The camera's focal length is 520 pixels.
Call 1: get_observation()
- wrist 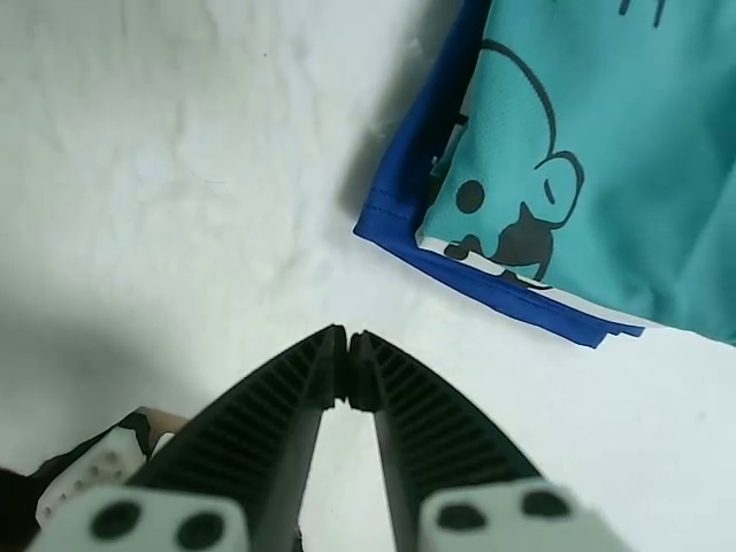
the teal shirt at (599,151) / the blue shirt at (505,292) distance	2.7 inches.
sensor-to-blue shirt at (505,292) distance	8.8 inches.
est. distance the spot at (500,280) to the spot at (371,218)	2.4 inches.
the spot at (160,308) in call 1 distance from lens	9.2 inches.
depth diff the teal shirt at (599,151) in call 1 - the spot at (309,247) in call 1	-1.9 inches.
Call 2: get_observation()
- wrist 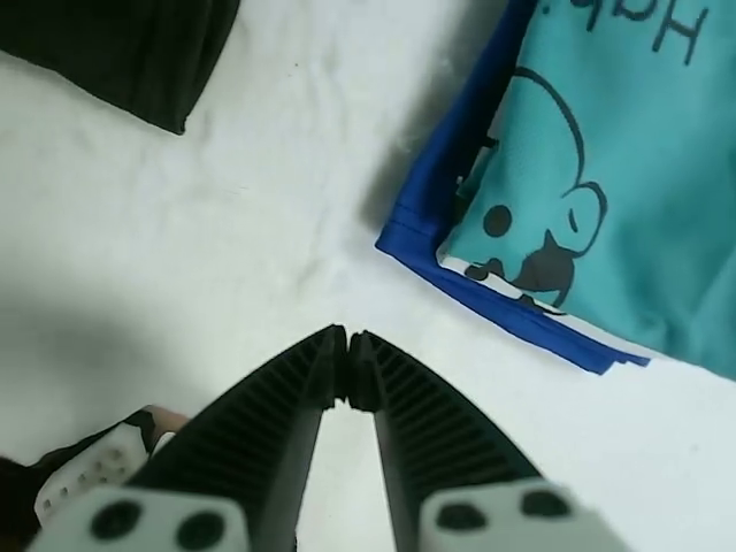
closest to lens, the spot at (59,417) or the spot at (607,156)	The spot at (607,156).
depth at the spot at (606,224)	7.6 inches.
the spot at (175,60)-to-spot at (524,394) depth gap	2.8 inches.
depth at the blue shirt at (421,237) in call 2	8.4 inches.
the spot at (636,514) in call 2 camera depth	11.7 inches.
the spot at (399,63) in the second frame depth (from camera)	8.4 inches.
